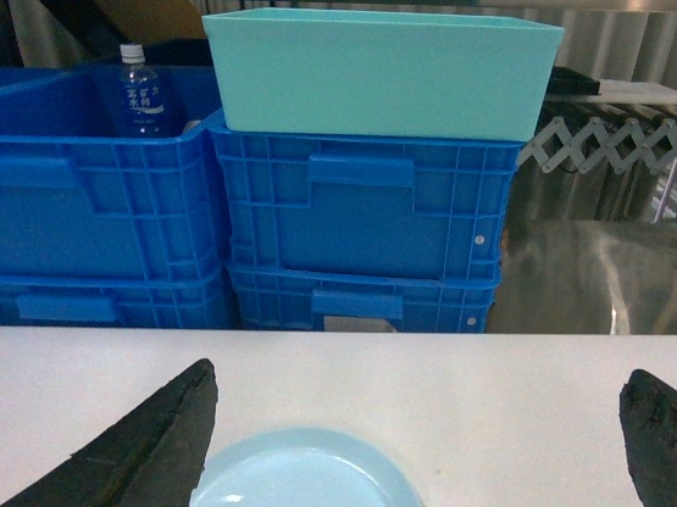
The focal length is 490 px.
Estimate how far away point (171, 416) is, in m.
0.080
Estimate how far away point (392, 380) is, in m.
0.477
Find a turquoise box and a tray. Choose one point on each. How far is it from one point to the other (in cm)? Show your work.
Turquoise box: at (378, 68), depth: about 44.0 cm
Tray: at (301, 492), depth: about 36.5 cm
Offset in the image plane: about 35.4 cm
Depth offset = 44.0 - 36.5 = 7.5 cm
Total distance = sqrt(offset in the image plane^2 + depth offset^2) = sqrt(35.4^2 + 7.5^2) = 36.2 cm
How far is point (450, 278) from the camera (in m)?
0.553
